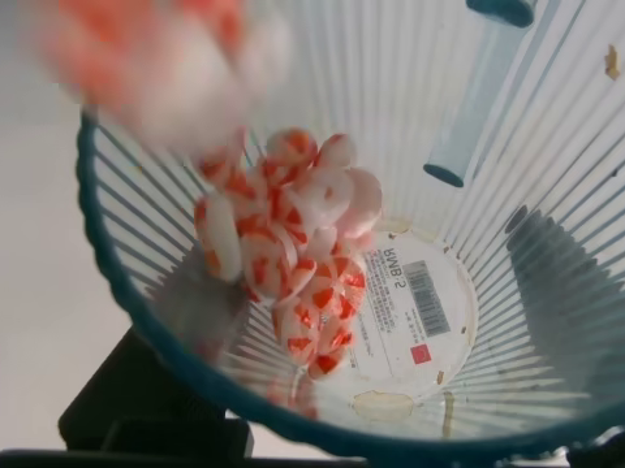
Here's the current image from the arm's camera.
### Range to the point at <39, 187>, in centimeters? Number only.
27.4

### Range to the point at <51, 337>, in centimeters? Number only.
33.6

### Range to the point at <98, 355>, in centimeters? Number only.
34.2

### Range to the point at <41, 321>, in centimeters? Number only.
32.9

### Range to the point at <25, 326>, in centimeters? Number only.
33.2

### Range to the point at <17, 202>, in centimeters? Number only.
28.0

